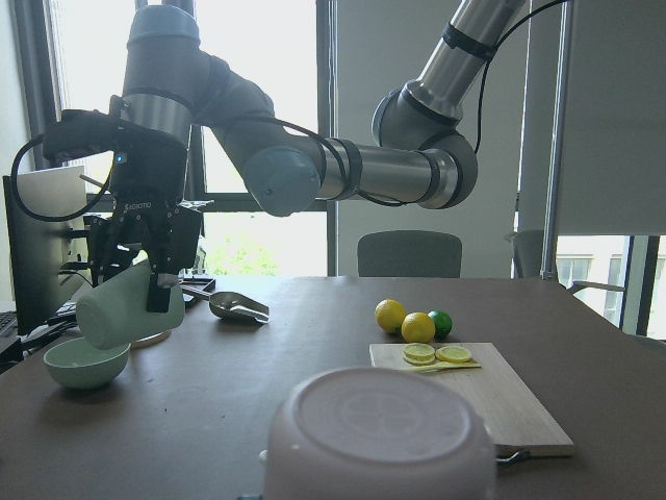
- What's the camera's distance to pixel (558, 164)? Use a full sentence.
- Pixel (558, 164) sits 1488 millimetres from the camera.
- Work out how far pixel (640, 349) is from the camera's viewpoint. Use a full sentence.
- The z-distance from the camera to pixel (640, 349) is 972 millimetres.
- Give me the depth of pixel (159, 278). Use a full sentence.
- Seen from the camera, pixel (159, 278) lies at a depth of 450 millimetres.
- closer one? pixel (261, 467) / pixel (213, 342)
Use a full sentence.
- Checking pixel (261, 467) against pixel (213, 342), the one with less depth is pixel (261, 467).
